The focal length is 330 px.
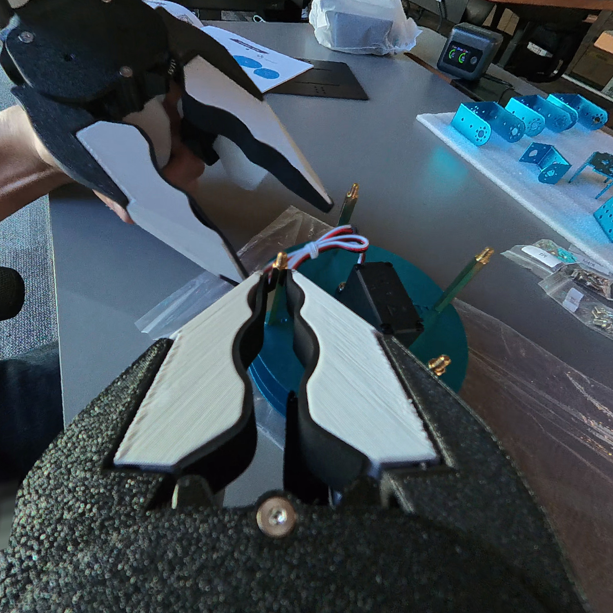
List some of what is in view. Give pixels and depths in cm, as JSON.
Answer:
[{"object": "upright brass standoff", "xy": [279, 266], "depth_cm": 13.9}, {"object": "bench", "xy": [377, 152], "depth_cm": 38.2}]

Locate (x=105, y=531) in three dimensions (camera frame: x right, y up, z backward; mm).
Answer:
(-31, -34, -48)

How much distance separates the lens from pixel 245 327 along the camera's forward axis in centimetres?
9.7

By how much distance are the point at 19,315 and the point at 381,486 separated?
50.32 inches

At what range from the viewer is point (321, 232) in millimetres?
281

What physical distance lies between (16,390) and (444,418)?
1.243ft

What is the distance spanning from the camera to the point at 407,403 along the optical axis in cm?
7.7

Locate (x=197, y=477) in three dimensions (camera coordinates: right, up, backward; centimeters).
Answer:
(-2.0, -3.1, -5.9)

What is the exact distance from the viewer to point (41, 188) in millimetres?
219

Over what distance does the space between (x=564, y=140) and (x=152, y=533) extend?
2.025 ft

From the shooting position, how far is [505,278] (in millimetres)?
287

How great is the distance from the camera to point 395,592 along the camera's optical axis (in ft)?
0.15

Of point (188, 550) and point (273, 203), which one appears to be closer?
point (188, 550)

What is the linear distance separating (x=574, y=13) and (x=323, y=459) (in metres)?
2.19

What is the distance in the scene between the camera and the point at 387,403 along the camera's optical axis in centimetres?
7.6

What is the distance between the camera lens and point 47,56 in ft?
0.45
